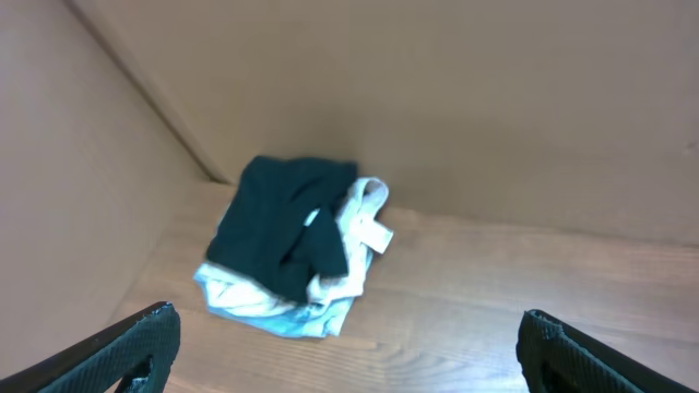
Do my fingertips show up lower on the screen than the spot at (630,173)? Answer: Yes.
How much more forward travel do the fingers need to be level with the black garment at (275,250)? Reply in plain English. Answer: 13.0 inches ahead.
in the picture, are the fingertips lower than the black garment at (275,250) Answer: Yes.
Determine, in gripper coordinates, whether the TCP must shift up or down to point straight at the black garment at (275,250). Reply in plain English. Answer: Move down.
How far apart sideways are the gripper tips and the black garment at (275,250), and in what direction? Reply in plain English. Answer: Maybe 4.0 inches left.
